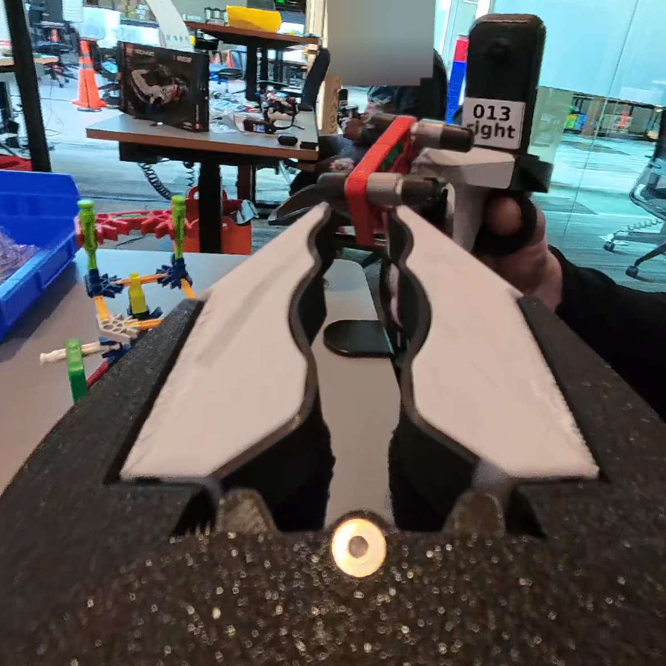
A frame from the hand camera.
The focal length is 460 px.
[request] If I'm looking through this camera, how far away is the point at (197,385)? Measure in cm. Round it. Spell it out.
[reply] eight centimetres
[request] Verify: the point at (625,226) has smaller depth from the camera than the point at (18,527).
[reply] no
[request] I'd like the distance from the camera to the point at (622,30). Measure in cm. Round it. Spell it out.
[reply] one hundred ninety-six centimetres
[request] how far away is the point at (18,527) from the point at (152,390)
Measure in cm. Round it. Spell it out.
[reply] two centimetres
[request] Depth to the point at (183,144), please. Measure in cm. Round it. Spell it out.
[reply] one hundred forty-six centimetres
